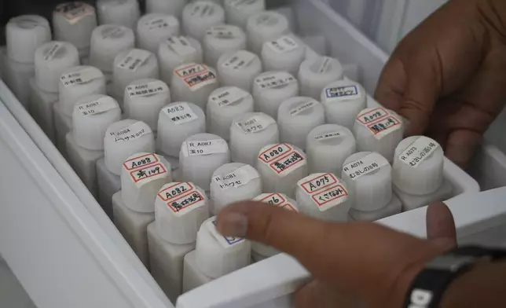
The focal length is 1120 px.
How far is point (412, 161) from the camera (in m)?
0.686
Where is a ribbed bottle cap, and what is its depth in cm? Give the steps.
Pixel: (220, 251)
Opposite edges: (196, 237), (246, 265)
Size in the image = sqrt((246 - 196)**2 + (265 - 237)**2) = 57 px
Physical size ~ 3.2 cm
Depth = focal length * physical size / size in the image = 1120 * 3.2 / 57 = 62.9 cm
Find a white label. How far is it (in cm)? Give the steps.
Pixel: (364, 166)
Opposite edges: (344, 172), (385, 159)
Size in the image = sqrt((385 - 344)**2 + (172 - 159)**2) = 43 px
Physical size ~ 2.6 cm
Depth = focal length * physical size / size in the image = 1120 * 2.6 / 43 = 67.7 cm
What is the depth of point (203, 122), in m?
0.715
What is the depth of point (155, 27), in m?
0.798
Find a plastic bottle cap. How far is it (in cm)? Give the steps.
Pixel: (276, 203)
Opposite edges: (262, 255), (280, 193)
Size in the image = sqrt((280 - 262)**2 + (255 - 193)**2) = 65 px
Physical size ~ 3.7 cm
Depth = focal length * physical size / size in the image = 1120 * 3.7 / 65 = 63.8 cm
